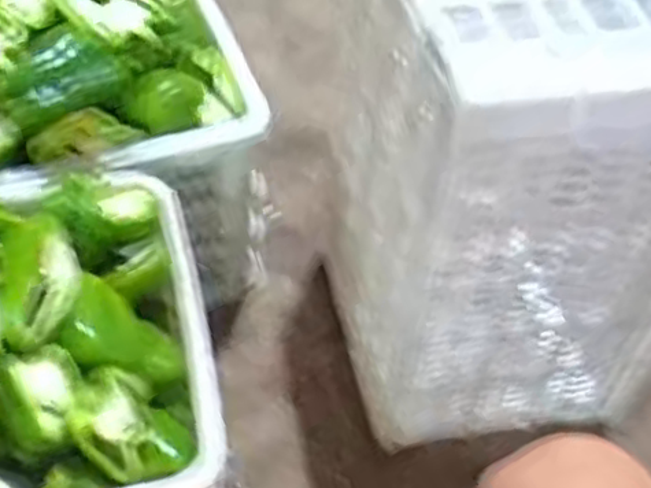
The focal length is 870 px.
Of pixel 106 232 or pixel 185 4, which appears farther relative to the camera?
pixel 185 4

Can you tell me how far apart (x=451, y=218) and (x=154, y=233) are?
268 millimetres

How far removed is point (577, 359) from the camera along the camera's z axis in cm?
93.8

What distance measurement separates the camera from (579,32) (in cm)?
68.0

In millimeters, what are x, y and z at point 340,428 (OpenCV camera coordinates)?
(19, 229, 1071)

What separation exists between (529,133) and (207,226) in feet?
1.512

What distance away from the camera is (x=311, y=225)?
1.153 m

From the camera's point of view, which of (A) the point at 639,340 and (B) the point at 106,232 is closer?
(B) the point at 106,232

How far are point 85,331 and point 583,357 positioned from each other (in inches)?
21.03

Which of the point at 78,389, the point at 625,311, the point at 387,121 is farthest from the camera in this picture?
the point at 625,311

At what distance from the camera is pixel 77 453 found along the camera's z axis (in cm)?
63.1

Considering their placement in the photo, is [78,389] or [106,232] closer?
[78,389]

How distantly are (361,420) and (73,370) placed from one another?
481mm

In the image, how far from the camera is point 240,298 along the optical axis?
1115 millimetres

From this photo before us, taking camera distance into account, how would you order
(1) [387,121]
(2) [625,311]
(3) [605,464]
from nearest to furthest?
1. (3) [605,464]
2. (1) [387,121]
3. (2) [625,311]

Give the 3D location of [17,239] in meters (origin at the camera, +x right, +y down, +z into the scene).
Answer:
(-0.236, -0.003, 0.670)

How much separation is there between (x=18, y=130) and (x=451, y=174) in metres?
0.435

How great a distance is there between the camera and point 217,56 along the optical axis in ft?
3.217

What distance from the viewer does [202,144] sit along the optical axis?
95.2 centimetres

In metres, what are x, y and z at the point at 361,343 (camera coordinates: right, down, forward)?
(0.041, 0.115, 1.002)

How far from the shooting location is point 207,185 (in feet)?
3.131

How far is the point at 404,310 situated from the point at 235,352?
12.94 inches

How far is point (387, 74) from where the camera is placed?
779 mm
